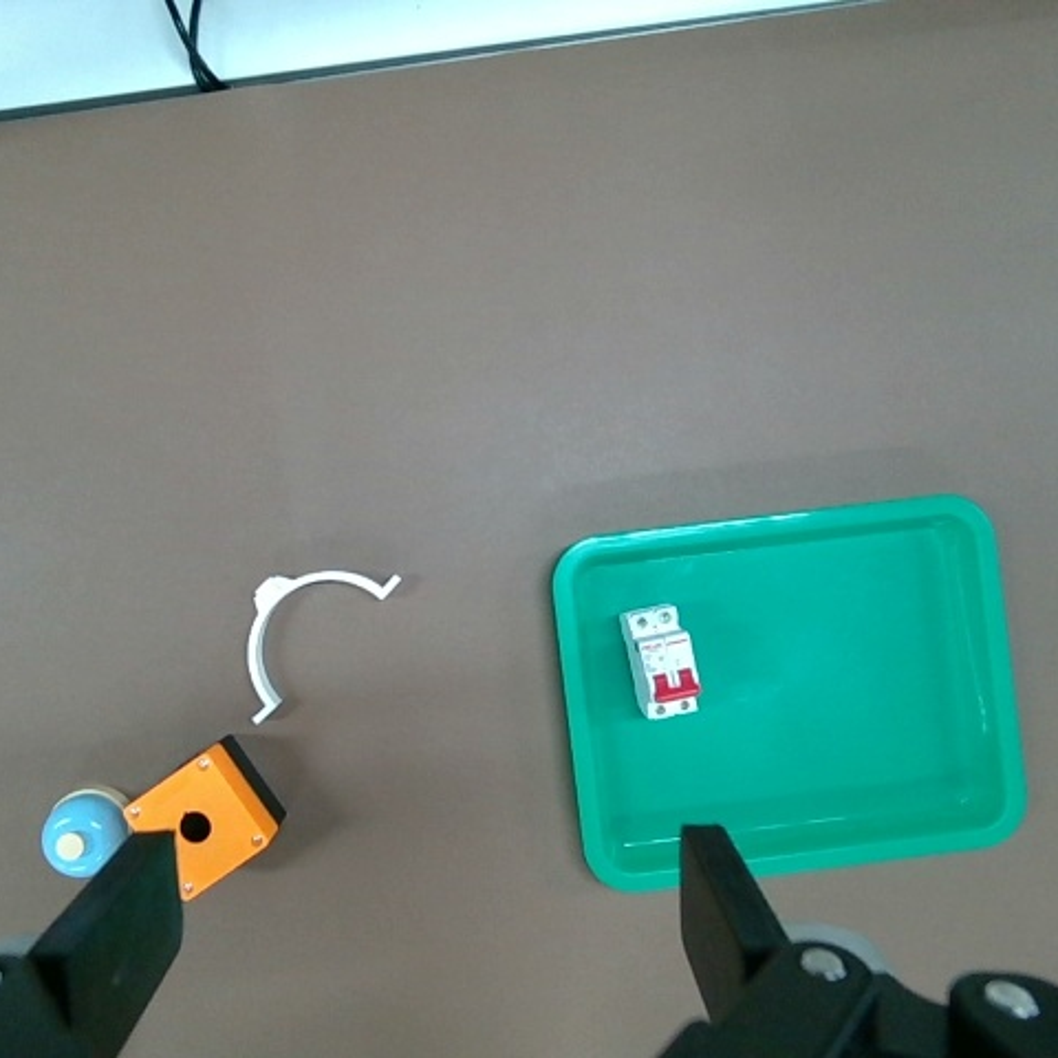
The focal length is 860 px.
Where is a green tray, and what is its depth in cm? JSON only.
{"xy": [849, 737], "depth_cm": 65.3}
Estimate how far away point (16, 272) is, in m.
0.651
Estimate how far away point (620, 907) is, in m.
0.653
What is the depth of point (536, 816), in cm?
65.2
